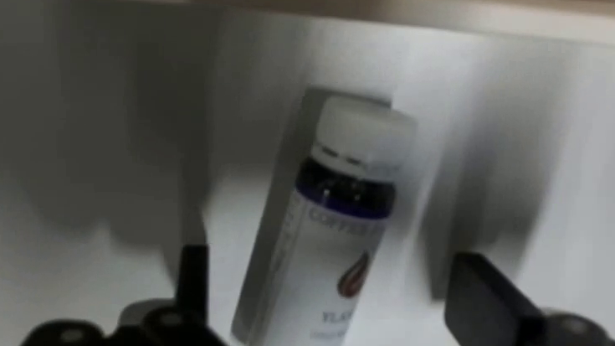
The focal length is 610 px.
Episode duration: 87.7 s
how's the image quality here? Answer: Dim and a bit blurry
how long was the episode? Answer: 87.7 s
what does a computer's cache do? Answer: It keeps frequently used data close at hand so it can be accessed faster.
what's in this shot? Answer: A small dark bottle with a white cap and white label sits against a pale surface, with black gripper fingers at the bottom edge.
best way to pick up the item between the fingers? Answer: Grip gently around its body, not the cap
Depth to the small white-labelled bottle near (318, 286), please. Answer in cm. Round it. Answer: 15 cm
